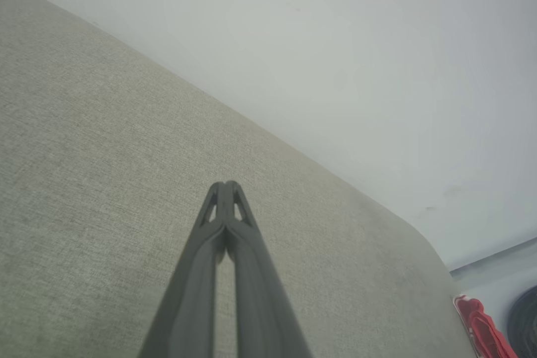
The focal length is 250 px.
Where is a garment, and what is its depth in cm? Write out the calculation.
Pixel: (479, 323)
Edges: (470, 338), (494, 322)
Span in pixels = √((494 − 470)² + (338 − 322)²) = 29 px
Actual span ≈ 4.9 cm
Distance from the camera = focal length × actual span ÷ span in pixels = 250 × 4.9 ÷ 29 = 42.2 cm
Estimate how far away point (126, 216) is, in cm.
19.4
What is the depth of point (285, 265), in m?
0.257
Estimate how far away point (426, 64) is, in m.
0.535
